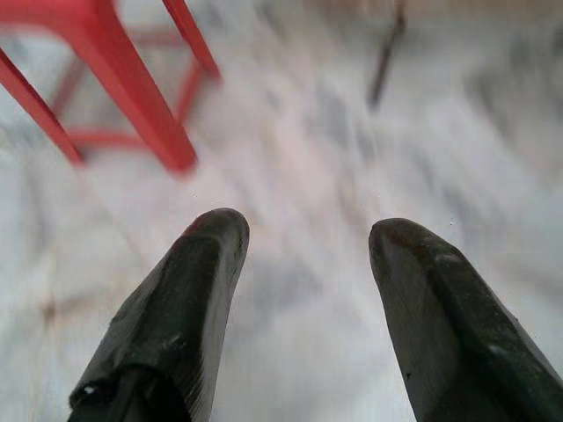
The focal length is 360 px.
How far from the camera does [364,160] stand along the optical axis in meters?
0.858

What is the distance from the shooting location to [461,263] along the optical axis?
7.3cm

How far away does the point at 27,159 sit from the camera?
0.958 meters

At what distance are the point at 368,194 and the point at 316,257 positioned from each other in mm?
194

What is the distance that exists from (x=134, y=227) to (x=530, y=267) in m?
0.909

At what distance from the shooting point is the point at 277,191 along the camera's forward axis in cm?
84.6

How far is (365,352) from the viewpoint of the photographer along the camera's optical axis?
2.253 feet

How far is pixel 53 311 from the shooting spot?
2.601ft

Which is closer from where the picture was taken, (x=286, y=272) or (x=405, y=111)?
(x=286, y=272)

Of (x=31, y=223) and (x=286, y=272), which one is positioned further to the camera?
(x=31, y=223)

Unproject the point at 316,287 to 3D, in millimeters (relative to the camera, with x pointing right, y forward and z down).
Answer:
(78, 748, 171)

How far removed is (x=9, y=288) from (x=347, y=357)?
0.786 m

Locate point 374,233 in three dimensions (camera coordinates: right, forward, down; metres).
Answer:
(0.028, 0.103, 0.008)

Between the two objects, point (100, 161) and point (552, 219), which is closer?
point (552, 219)

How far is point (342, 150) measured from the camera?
0.872 m

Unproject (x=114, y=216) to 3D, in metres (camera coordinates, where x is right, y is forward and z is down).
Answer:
(-0.403, 0.862, 0.025)

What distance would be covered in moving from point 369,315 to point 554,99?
722mm

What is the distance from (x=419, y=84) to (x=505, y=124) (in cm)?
23.2

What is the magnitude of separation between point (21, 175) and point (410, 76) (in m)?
1.072

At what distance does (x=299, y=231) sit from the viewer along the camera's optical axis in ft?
2.632

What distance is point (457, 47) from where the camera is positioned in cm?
96.2
